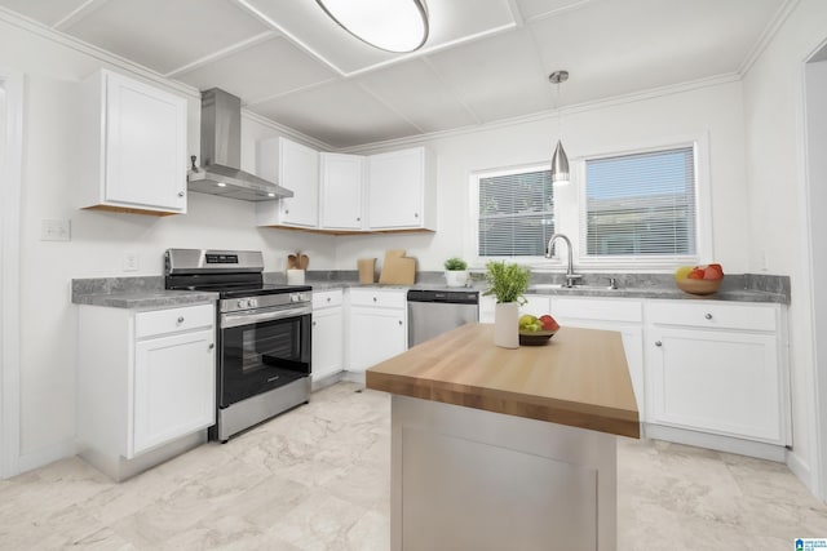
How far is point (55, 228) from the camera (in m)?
2.230
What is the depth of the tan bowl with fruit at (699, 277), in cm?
243.6
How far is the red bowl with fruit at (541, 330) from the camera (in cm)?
140.1
